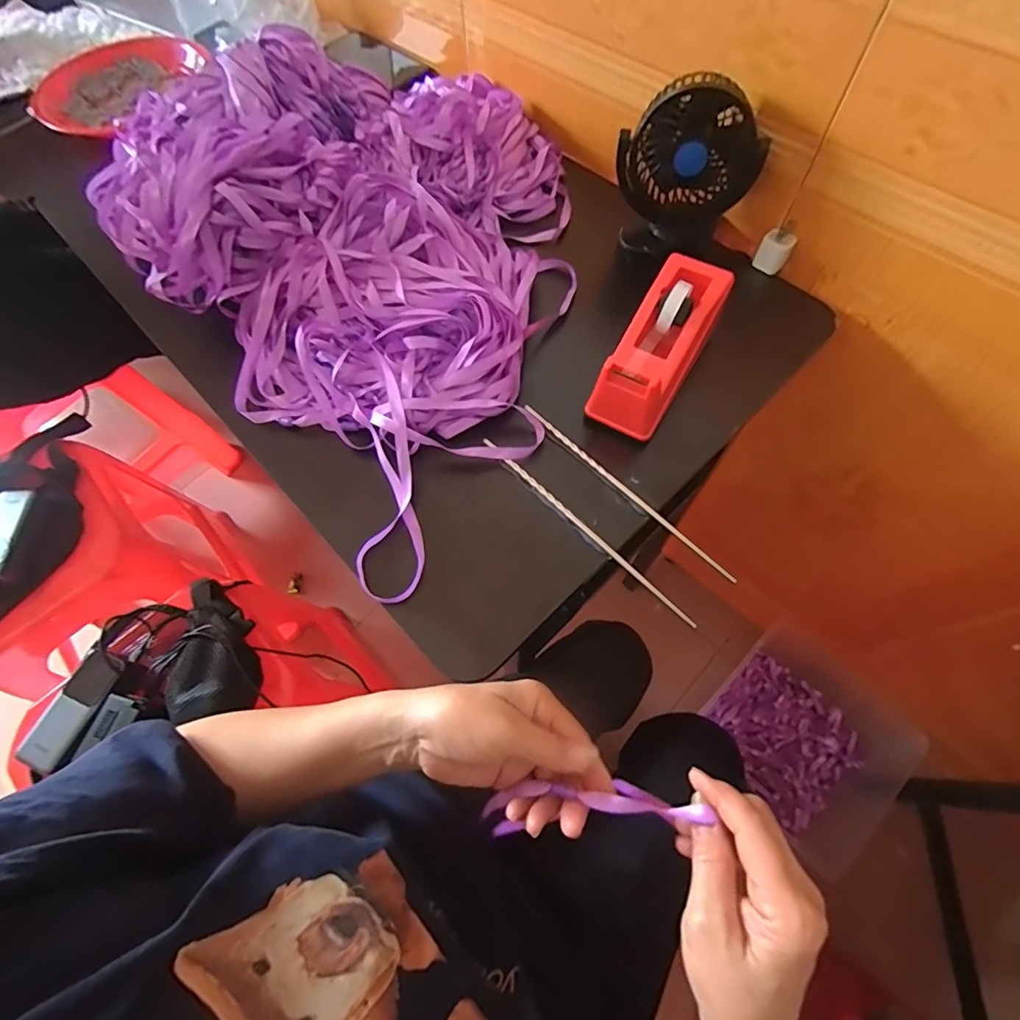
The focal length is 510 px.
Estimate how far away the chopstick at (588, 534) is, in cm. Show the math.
Endpoints: (506, 461), (696, 625)
Actual size ≈ 20.0 cm
Size in pixels = √((696 − 506)² + (625 − 461)²) = 251 px
Distance from the camera = focal length × actual size / size in pixels = 510 × 20.0 / 251 = 40.6 cm
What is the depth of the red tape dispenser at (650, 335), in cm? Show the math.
Endpoints: (707, 263), (611, 428)
Actual size ≈ 16.1 cm
Size in pixels = √((707 − 611)² + (428 − 263)²) = 191 px
Distance from the camera = focal length × actual size / size in pixels = 510 × 16.1 / 191 = 43.0 cm
